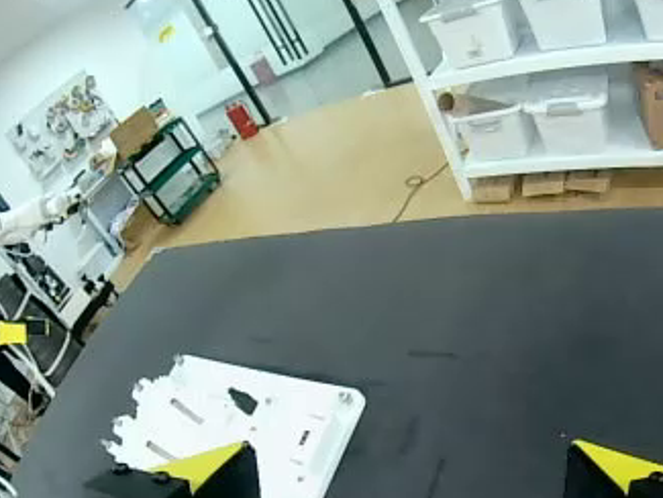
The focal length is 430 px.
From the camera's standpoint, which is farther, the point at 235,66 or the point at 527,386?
the point at 235,66

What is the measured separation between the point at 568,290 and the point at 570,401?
0.105 m

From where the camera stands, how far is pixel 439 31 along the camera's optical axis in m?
1.303

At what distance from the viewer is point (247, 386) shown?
43.0 centimetres

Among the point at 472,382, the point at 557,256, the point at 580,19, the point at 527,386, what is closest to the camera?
the point at 527,386

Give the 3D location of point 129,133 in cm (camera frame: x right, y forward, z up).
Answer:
(-172.1, 325.1, 97.8)

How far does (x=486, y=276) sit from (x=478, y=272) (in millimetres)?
11

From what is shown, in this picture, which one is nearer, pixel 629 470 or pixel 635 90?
pixel 629 470

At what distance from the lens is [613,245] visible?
32.5 cm

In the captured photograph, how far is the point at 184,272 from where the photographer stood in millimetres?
756

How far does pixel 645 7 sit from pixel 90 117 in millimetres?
4223

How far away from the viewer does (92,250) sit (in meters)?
3.520

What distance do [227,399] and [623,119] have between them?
167.5 centimetres

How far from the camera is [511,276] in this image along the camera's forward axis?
1.193 ft

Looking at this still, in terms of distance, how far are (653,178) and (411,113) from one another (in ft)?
5.543

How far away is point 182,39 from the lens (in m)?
3.874

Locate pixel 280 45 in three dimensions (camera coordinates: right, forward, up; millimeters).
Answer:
(-531, 3563, 1808)

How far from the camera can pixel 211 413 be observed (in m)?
0.423

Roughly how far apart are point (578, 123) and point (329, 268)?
1.197 m

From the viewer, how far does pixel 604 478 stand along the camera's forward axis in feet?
0.231

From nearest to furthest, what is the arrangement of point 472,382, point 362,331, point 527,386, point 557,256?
1. point 527,386
2. point 472,382
3. point 557,256
4. point 362,331

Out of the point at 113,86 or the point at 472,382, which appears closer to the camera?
the point at 472,382

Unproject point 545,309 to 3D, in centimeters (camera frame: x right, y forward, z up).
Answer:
(17.2, 31.7, -4.7)
